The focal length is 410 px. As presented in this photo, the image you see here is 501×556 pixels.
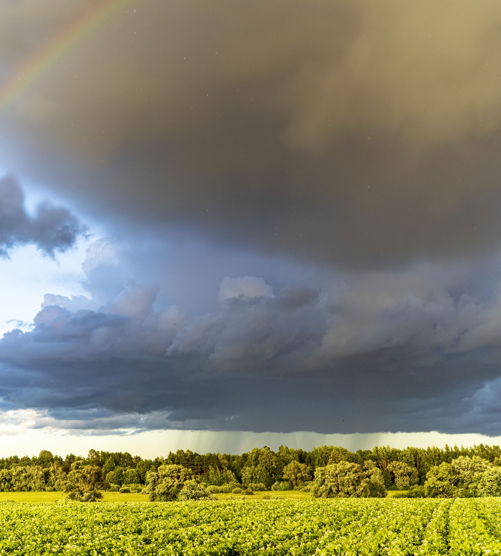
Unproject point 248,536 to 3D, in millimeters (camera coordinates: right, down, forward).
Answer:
(-31, 15791, 25167)

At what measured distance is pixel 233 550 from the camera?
22.0 metres

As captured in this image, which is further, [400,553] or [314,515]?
[314,515]

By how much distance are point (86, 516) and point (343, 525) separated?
22004 millimetres

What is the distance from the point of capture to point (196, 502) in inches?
2485

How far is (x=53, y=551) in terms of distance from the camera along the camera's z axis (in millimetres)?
21553

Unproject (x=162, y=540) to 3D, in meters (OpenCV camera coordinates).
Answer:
(-5.11, 15.46, 24.52)

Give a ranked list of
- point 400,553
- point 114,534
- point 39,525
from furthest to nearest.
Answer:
1. point 39,525
2. point 114,534
3. point 400,553

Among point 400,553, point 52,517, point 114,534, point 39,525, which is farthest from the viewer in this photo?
point 52,517

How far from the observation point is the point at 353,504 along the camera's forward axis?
5603 centimetres

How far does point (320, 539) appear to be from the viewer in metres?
23.8

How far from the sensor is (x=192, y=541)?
24256 millimetres

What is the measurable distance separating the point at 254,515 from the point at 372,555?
21895 millimetres

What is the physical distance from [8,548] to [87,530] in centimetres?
544

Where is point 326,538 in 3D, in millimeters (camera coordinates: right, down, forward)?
(4676, 15834, 24826)

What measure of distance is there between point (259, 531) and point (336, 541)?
6432 mm

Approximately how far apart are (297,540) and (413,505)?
134ft

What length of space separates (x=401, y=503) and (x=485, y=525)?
3290 centimetres

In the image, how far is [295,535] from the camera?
25705mm

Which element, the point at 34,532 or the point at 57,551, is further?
the point at 34,532

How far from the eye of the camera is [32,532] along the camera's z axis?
2779 cm

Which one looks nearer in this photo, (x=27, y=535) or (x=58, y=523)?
(x=27, y=535)

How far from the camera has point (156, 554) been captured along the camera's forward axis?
69.4 feet
